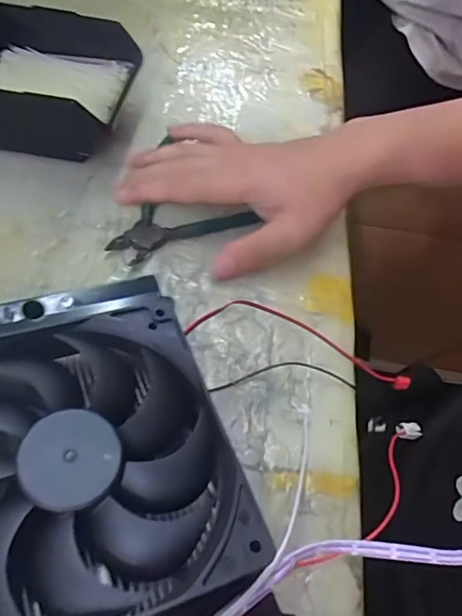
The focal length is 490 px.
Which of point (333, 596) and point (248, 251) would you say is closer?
point (333, 596)

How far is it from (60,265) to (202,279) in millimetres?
98

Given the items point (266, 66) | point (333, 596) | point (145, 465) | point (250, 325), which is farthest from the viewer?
point (266, 66)

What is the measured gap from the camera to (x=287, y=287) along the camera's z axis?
1.145 feet

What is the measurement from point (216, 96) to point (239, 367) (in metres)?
0.289

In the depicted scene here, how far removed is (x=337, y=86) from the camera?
0.503 meters

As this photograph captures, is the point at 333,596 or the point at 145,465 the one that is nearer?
the point at 145,465

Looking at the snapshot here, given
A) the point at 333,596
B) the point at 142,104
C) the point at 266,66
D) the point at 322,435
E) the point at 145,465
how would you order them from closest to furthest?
1. the point at 145,465
2. the point at 333,596
3. the point at 322,435
4. the point at 142,104
5. the point at 266,66

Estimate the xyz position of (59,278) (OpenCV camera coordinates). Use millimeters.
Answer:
(-116, -20, 330)

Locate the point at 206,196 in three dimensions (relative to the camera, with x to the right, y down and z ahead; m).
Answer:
(-0.017, -0.077, 0.343)

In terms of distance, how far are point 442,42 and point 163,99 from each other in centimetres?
60.6

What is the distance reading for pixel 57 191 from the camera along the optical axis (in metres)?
0.379

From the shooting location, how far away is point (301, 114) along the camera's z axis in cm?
46.3

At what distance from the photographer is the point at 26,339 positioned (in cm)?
20.5

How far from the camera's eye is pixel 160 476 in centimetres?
19.1

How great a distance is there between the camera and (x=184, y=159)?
1.187 feet

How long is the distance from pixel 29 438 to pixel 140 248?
19.1 centimetres

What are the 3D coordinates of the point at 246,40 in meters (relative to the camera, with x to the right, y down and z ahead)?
(0.016, -0.285, 0.538)

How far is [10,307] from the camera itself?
0.238 m

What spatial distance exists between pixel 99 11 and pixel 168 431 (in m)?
0.552

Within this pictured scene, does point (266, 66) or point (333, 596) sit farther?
point (266, 66)

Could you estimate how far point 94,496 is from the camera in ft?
0.569

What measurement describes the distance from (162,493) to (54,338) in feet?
0.261
